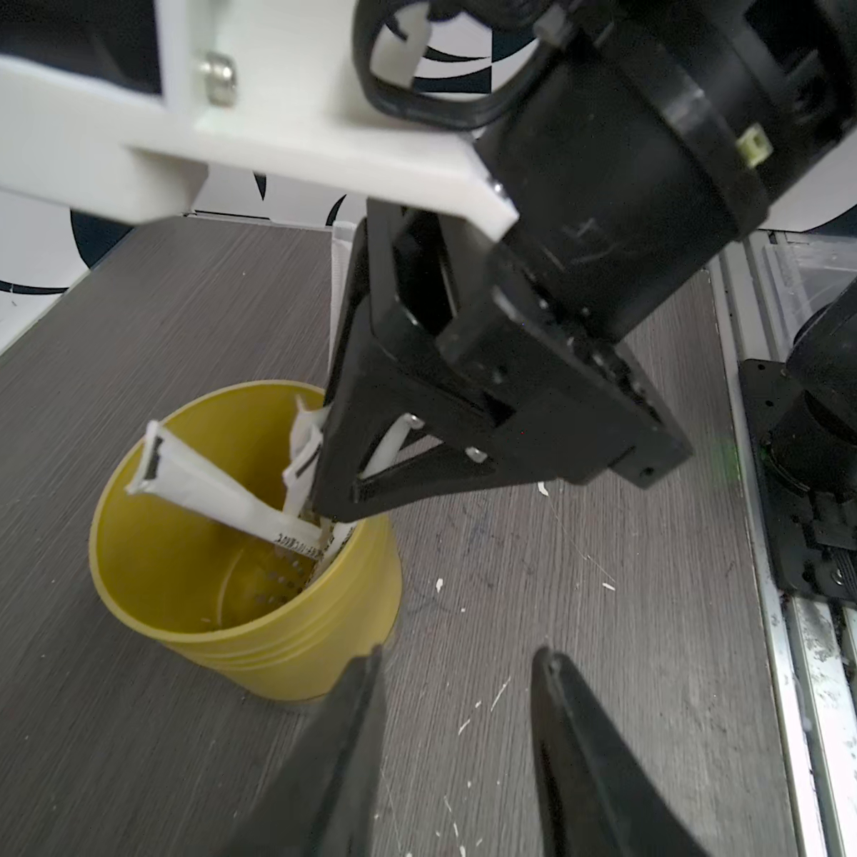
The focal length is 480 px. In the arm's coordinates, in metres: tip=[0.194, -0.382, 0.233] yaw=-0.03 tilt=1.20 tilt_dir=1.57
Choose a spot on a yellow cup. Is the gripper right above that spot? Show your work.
Yellow cup: at (277, 653)
Where the gripper would land: (474, 798)
Gap right in the picture ~ -0.077 m
Gap up in the picture ~ 0.035 m
Picture right, in the arm's axes = (cos(yaw), sin(yaw)) = (cos(-0.03), sin(-0.03)) = (1.000, -0.030)
Picture up, in the arm's axes = (-sin(yaw), cos(yaw)) = (0.030, 1.000)
Move = gap right * picture right + gap up * picture up = -0.077 * (1.000, -0.030) + 0.035 * (0.030, 1.000) = (-0.076, 0.037) m
Target = tip + move = (0.194, -0.382) + (-0.076, 0.037) = (0.118, -0.345) m
Distance to move = sqrt((-0.076)**2 + 0.037**2) = 0.085 m
Lined up (within 0.02 m)? 0.085 >= 0.02, so no
